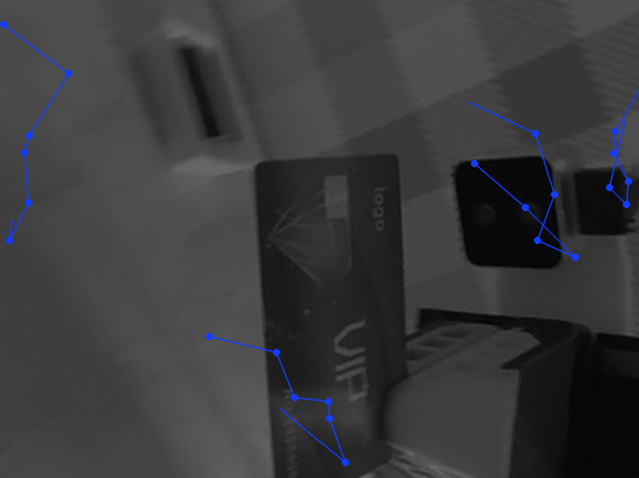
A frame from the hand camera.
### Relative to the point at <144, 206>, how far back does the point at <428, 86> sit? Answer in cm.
about 24.0 cm

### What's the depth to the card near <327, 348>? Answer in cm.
about 18.2 cm

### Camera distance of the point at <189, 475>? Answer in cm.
about 48.7 cm

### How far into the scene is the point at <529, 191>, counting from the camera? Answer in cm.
about 25.7 cm

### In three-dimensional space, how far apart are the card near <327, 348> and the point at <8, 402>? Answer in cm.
about 26.0 cm

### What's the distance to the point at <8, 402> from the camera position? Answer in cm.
about 37.5 cm

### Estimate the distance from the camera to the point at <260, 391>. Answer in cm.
about 61.3 cm

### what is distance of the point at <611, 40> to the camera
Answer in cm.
about 72.8 cm

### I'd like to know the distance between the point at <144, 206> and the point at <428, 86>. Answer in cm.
about 37.3 cm

